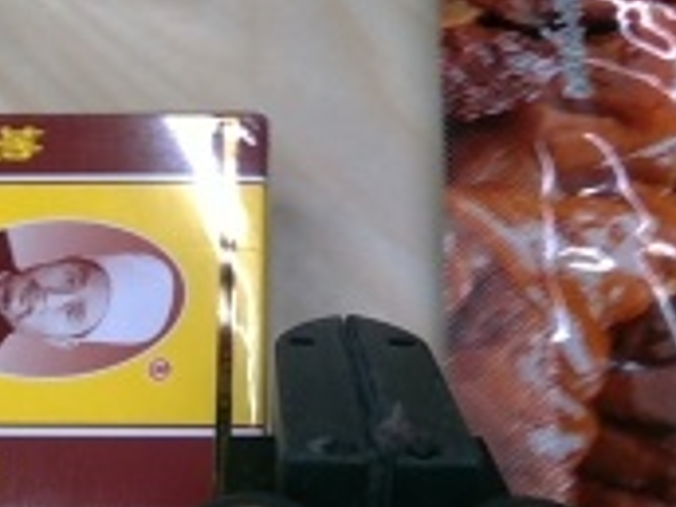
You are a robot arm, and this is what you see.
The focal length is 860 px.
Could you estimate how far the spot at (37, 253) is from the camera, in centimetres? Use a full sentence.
The estimated depth of the spot at (37, 253) from the camera is 12.1 cm.

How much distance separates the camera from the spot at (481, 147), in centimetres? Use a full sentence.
Measured from the camera, the spot at (481, 147) is 14.4 cm away.

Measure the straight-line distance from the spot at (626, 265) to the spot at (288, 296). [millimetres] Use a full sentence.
The distance separating the spot at (626, 265) and the spot at (288, 296) is roughly 51 mm.

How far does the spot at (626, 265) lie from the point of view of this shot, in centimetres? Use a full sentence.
The depth of the spot at (626, 265) is 13.3 cm.

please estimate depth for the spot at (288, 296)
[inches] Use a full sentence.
The depth of the spot at (288, 296) is 5.4 in.

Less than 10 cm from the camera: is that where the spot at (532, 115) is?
Nope

